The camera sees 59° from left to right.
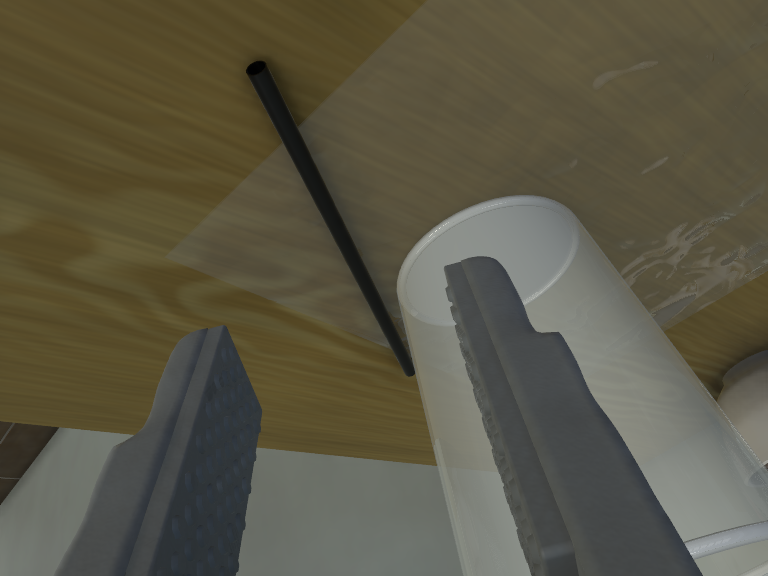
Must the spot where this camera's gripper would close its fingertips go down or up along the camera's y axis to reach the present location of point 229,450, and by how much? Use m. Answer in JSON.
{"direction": "down", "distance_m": 0.021}

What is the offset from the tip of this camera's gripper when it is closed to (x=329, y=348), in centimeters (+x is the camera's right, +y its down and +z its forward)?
(-1.6, 2.0, 15.0)

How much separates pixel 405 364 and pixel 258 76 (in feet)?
0.55

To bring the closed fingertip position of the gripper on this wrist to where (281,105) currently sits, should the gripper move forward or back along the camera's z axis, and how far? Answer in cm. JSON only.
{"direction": "forward", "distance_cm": 4.1}

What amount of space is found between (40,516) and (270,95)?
1.71m

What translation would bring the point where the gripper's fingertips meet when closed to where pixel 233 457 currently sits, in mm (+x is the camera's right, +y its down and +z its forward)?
(-18, 23, -29)

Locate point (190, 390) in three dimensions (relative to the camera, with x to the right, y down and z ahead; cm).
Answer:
(-3.2, 1.7, 11.3)

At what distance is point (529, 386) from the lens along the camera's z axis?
0.294ft

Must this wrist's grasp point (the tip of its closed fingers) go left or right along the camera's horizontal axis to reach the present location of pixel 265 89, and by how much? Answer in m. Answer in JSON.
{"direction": "left", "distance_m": 0.024}

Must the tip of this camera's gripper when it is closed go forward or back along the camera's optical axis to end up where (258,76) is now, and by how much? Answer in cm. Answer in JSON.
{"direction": "forward", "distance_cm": 3.1}

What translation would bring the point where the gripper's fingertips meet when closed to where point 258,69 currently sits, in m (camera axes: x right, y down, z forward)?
(-0.026, -0.064, 0.036)

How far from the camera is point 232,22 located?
170 mm

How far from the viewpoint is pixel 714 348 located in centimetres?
40.3

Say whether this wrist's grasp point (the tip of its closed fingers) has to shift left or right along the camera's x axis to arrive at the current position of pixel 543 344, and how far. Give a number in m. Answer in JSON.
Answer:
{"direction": "right", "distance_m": 0.030}

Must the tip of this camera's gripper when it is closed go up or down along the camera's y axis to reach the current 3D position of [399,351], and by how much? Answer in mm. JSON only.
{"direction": "down", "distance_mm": 22}

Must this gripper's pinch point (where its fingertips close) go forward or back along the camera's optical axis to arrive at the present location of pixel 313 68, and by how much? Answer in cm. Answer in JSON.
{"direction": "forward", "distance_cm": 4.0}

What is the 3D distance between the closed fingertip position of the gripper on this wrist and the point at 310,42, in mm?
79

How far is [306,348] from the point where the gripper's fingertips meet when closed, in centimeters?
14.9

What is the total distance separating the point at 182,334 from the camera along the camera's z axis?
0.26m
